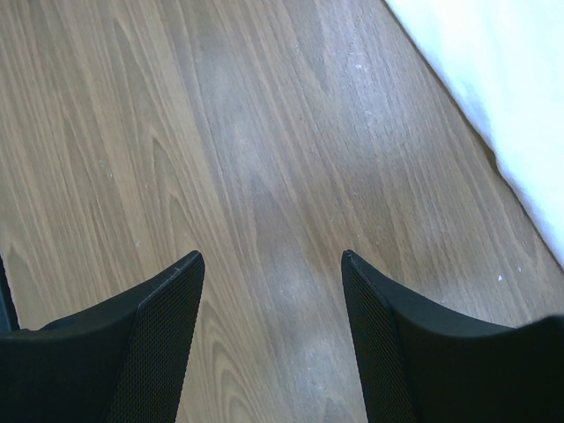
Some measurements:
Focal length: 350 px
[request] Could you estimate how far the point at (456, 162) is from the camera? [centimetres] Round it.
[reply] approximately 20 centimetres
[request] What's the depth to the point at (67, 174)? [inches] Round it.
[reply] approximately 11 inches
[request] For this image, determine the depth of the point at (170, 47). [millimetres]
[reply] approximately 249 millimetres
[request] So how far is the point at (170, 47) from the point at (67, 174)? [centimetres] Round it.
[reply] approximately 13 centimetres
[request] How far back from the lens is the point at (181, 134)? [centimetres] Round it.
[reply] approximately 25 centimetres
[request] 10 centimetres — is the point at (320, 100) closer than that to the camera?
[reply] no
